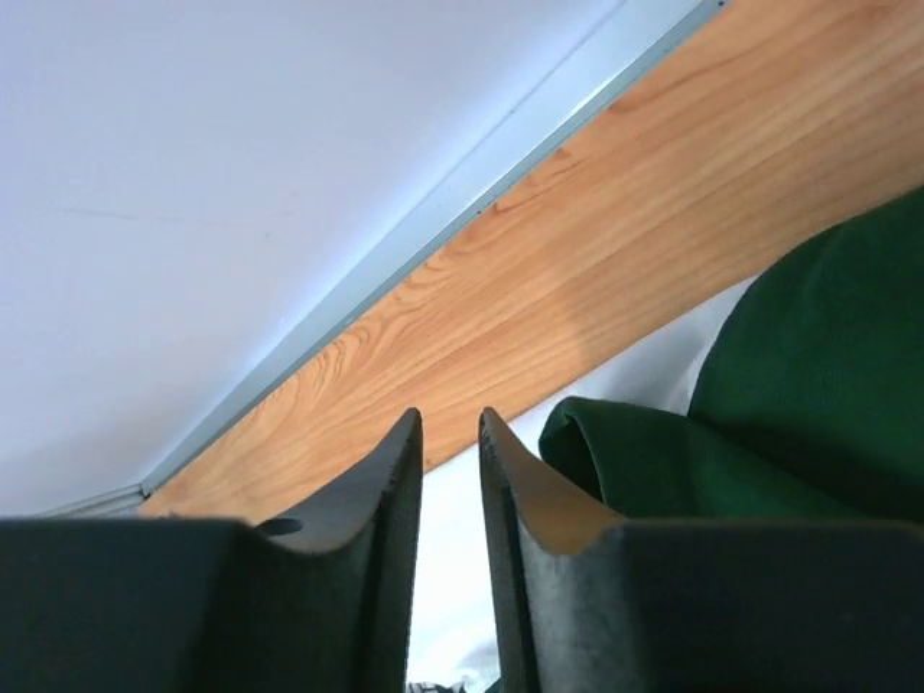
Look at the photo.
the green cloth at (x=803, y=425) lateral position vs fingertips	right by 0.10 m
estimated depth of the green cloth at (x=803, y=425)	0.16 m
